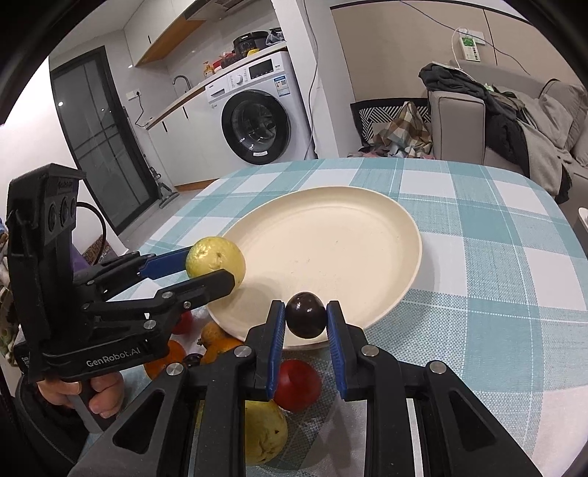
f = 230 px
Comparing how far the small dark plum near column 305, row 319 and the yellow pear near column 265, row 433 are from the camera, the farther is the small dark plum.
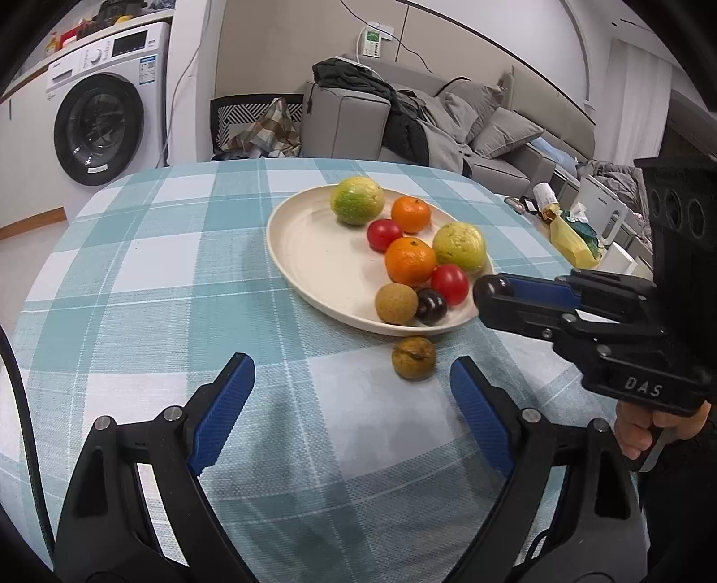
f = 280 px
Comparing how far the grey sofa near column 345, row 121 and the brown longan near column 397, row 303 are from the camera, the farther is the grey sofa.
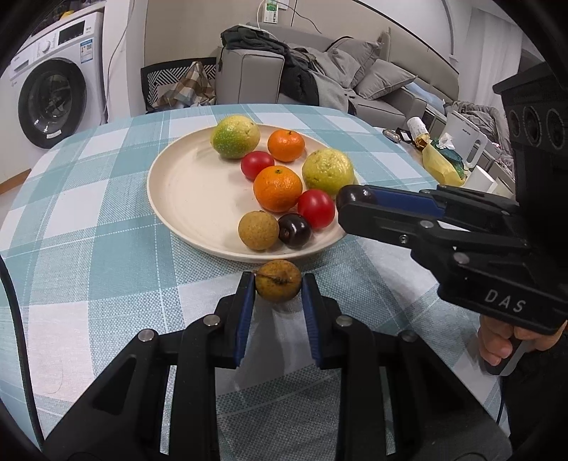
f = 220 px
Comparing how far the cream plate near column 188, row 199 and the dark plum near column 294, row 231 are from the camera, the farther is the cream plate.
